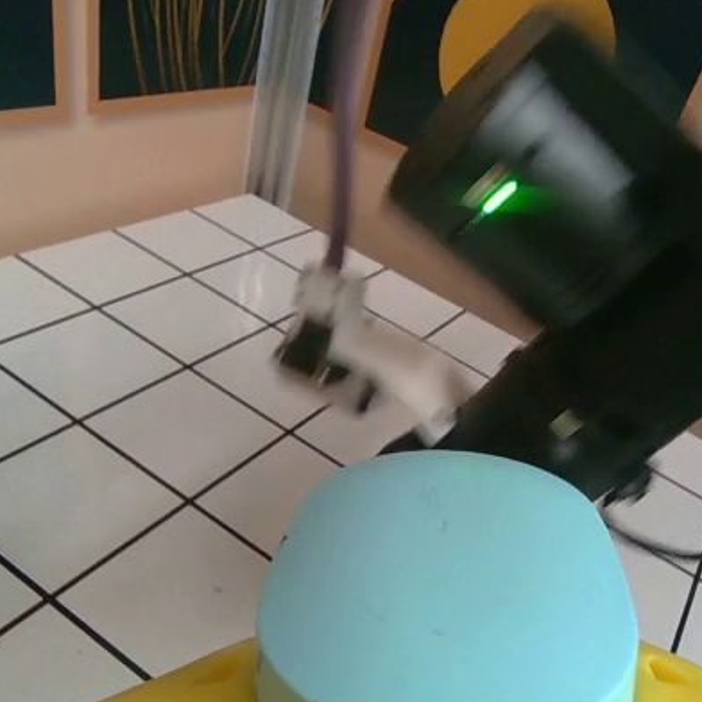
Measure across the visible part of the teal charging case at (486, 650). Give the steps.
True size ≈ 3.5 cm
Edge pixels: (260, 650), (636, 650)
Size in the image = 636 - 260 = 376 px
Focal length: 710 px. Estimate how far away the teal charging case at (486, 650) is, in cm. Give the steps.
Depth = focal length × true size / size in the image = 710 × 3.5 / 376 = 6.6 cm
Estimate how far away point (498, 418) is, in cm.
23.5
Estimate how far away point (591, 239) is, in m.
0.18
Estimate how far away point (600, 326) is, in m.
0.22
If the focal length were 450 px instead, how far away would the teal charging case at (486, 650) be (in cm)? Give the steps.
Depth = focal length × true size / size in the image = 450 × 3.5 / 376 = 4.2 cm
